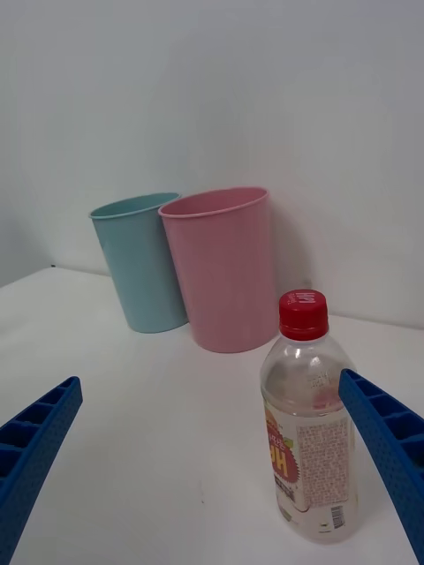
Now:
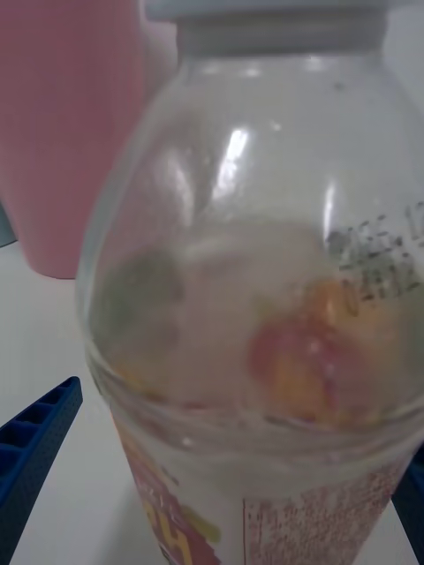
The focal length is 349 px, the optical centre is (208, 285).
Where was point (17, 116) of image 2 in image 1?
[205, 269]
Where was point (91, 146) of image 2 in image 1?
[241, 281]
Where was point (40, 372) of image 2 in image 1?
[210, 407]
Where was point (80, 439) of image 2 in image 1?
[234, 443]
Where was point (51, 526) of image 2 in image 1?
[223, 478]
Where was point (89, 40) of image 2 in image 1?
[245, 232]
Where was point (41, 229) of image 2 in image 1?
[208, 324]
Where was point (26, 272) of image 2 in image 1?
[195, 346]
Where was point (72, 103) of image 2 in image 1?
[233, 262]
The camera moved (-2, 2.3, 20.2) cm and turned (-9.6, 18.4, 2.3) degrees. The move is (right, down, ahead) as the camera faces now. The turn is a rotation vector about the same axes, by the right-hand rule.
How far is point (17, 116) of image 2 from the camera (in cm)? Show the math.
In image 1: (205, 269)
Lens distortion: small
Corrected for the turn = (205, 269) rotated by (9.6, -18.4, -2.3) degrees = (85, 209)
Disparity in y = 209 - 116 = 93 px
Pixels from centre = 209 - 285 = -76 px
Depth = (focal length * move down - pixels from centre * move ahead) / disparity = (349 * 2.3 - (-76) * 20.2) / 93 = (802.7 - (-1535.2)) / 93 = 2337.9 / 93 = 25.1 cm
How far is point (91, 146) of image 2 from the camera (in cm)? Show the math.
In image 1: (241, 281)
Lens distortion: small
Corrected for the turn = (241, 281) rotated by (9.6, -18.4, -2.3) degrees = (125, 222)
Disparity in y = 222 - 146 = 76 px
Pixels from centre = 222 - 285 = -63 px
Depth = (focal length * move down - pixels from centre * move ahead) / disparity = (349 * 2.3 - (-63) * 20.2) / 76 = (802.7 - (-1272.6)) / 76 = 2075.3 / 76 = 27.3 cm
